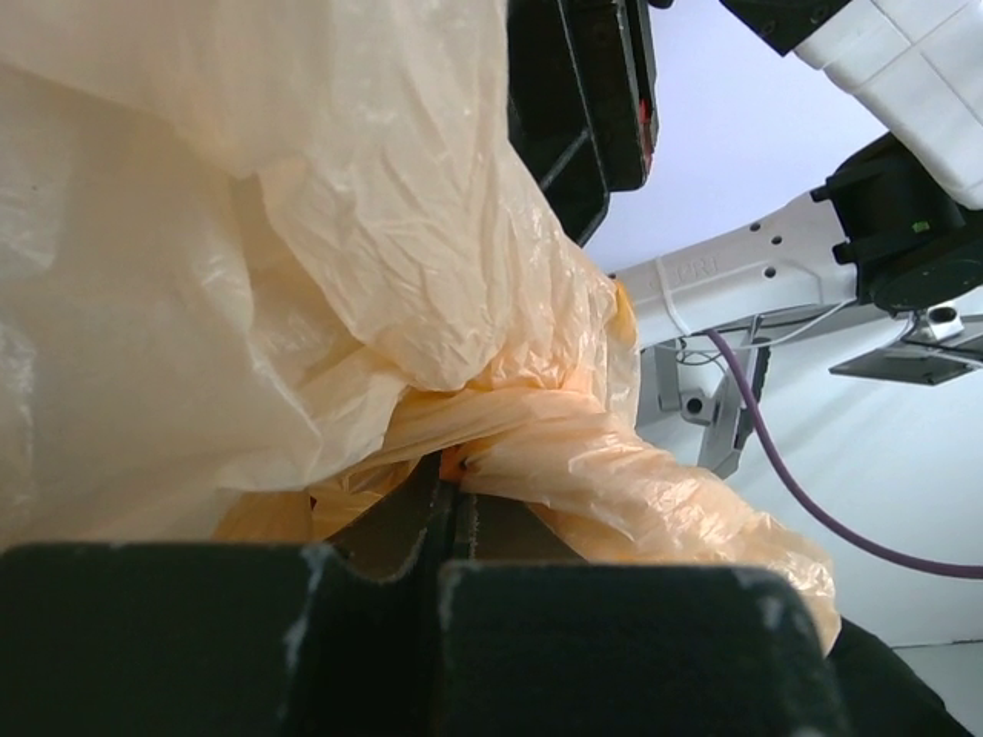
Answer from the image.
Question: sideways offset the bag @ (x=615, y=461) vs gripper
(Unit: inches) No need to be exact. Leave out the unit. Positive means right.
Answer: +1

